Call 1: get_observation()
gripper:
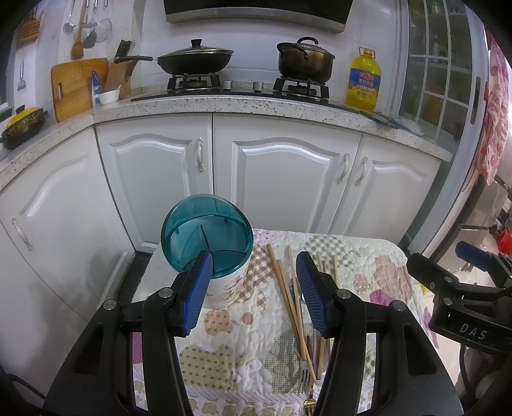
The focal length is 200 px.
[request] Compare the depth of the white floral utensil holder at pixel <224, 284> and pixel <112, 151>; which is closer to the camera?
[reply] white floral utensil holder at pixel <224, 284>
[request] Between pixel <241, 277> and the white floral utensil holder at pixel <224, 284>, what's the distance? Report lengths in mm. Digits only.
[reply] 31
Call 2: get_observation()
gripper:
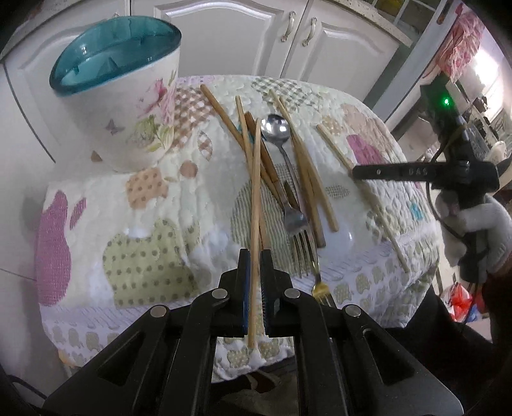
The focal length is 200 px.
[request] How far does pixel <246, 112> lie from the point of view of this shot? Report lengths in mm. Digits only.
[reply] 242
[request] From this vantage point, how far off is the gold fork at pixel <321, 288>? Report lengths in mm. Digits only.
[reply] 160
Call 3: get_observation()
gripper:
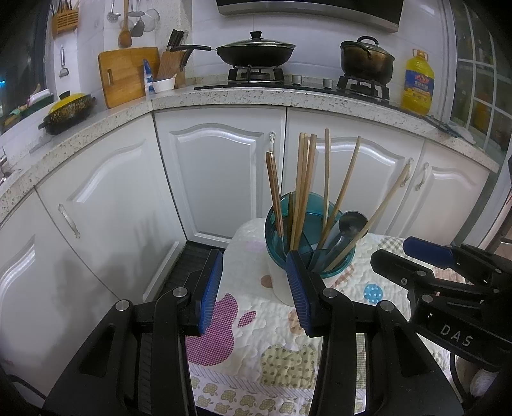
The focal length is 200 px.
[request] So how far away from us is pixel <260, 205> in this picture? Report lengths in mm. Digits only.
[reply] 718
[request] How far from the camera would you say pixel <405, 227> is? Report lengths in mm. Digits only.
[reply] 609
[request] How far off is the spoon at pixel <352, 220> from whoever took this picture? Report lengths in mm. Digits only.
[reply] 218
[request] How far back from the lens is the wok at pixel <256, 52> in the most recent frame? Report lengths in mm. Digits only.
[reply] 539
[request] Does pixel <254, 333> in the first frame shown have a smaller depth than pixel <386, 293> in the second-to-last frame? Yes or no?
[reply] no
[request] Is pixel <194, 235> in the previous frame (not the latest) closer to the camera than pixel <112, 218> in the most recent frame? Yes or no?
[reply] yes
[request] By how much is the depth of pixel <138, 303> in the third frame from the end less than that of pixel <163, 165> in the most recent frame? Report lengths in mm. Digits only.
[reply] 625
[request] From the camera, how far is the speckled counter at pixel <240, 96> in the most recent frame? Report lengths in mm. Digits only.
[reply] 462
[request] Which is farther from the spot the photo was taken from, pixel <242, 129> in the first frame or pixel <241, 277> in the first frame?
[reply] pixel <242, 129> in the first frame
